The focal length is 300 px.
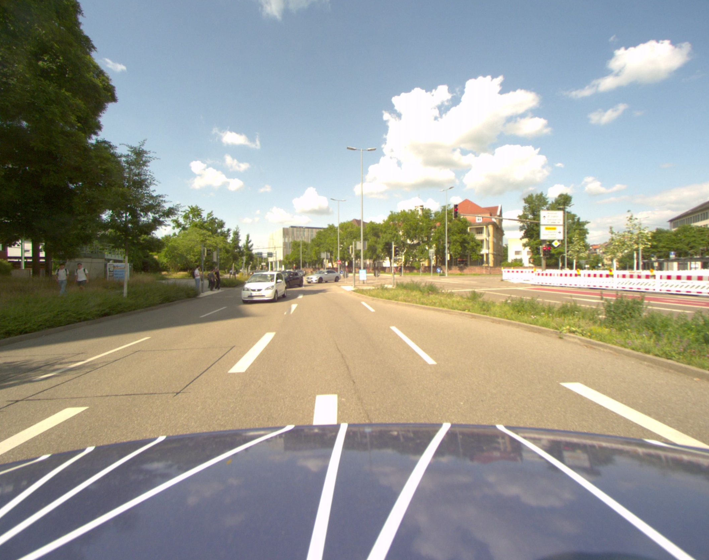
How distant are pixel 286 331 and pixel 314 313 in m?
3.12

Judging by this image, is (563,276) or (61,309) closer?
(61,309)

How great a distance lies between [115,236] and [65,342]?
6.41m

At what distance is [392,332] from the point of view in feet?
25.2

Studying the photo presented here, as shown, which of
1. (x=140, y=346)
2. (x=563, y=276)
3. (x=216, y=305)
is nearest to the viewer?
(x=140, y=346)

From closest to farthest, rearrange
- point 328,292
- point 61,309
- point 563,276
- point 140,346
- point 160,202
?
1. point 140,346
2. point 61,309
3. point 160,202
4. point 328,292
5. point 563,276

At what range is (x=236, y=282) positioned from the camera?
1092 inches

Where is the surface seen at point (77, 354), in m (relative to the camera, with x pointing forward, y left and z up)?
(6.43, 6.02, -1.61)

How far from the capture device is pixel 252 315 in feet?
37.0

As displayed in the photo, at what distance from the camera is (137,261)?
43850 mm

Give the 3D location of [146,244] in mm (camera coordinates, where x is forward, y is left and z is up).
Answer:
(12669, 8916, 1542)

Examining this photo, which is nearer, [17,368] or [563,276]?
[17,368]

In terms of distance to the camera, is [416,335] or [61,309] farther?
[61,309]

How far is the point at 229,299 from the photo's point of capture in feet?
58.0

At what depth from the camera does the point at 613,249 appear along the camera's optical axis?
102 ft

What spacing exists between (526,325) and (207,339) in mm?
7836

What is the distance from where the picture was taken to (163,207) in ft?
44.9

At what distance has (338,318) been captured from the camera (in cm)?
1020

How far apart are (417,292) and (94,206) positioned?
1680 centimetres

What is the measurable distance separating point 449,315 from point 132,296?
43.0ft

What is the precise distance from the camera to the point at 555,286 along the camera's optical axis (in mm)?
22920

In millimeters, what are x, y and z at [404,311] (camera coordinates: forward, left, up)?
(11284, -1827, -1153)

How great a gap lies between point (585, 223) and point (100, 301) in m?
94.0
